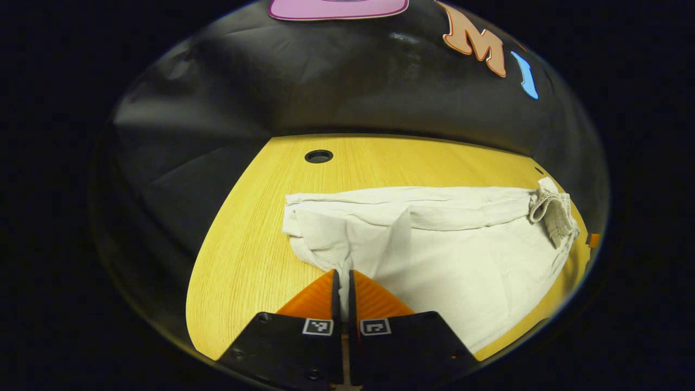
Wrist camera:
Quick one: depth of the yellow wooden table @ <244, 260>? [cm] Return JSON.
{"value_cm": 15.2}
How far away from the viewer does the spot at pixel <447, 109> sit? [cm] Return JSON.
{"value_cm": 34.6}
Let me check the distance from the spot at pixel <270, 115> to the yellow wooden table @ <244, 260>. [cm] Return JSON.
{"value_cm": 34.2}
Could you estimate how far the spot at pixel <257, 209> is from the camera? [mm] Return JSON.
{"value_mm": 214}
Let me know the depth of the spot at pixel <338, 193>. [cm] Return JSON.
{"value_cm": 22.9}
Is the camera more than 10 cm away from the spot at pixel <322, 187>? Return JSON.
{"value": true}
